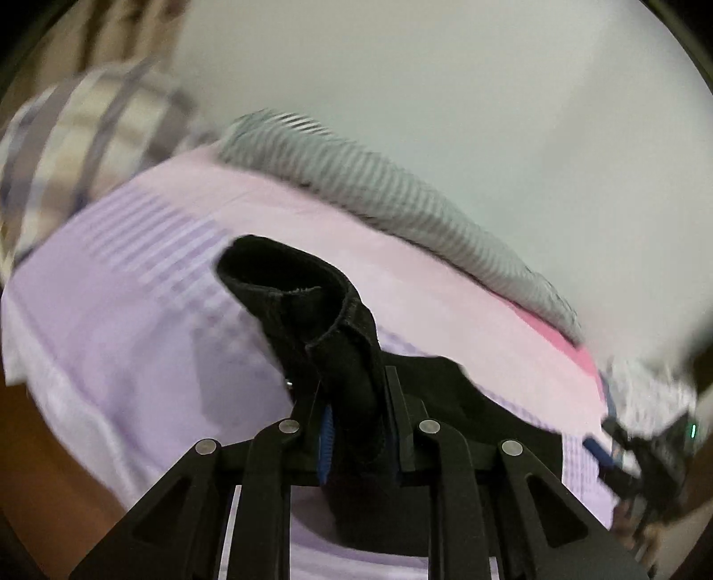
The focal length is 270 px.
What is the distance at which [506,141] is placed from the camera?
0.480m

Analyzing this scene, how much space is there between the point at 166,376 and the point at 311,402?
19.1cm

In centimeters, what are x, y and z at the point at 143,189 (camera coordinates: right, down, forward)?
(-34.3, -17.9, 31.7)

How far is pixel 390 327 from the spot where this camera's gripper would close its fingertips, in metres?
0.231

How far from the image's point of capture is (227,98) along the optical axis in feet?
1.730

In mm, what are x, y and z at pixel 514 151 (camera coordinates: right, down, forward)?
(362, -342, 489)

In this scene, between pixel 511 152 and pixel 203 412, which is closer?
pixel 203 412

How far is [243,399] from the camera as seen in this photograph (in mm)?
221

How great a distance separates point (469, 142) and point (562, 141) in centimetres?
24.7

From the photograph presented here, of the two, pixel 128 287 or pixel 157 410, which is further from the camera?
pixel 128 287

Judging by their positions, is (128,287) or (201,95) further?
(201,95)

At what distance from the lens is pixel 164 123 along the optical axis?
0.367 m

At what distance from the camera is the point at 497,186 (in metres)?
0.552

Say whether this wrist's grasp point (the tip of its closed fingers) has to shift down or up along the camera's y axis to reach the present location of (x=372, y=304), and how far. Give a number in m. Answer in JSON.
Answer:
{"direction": "up", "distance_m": 0.031}

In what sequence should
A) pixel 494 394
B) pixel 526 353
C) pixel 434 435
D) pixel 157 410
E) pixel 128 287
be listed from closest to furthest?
pixel 434 435, pixel 157 410, pixel 128 287, pixel 494 394, pixel 526 353

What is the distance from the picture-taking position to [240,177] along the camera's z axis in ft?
1.406

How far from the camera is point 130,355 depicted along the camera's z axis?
0.187 meters

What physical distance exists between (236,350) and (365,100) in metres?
0.572

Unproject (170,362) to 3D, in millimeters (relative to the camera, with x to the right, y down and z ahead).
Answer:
(-170, 56, 207)

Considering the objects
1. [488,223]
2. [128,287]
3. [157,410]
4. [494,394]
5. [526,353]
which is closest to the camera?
[157,410]

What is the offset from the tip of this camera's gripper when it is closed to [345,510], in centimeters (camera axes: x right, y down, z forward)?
(-0.9, 13.6, 4.8)

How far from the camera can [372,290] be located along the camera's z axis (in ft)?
1.281

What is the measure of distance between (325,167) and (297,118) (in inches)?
7.18

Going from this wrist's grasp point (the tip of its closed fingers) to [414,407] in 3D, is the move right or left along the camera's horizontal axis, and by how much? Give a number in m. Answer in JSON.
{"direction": "right", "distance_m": 0.020}

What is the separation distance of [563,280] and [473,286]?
37.9cm

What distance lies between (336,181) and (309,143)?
0.087m

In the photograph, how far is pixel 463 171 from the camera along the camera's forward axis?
55.4 centimetres
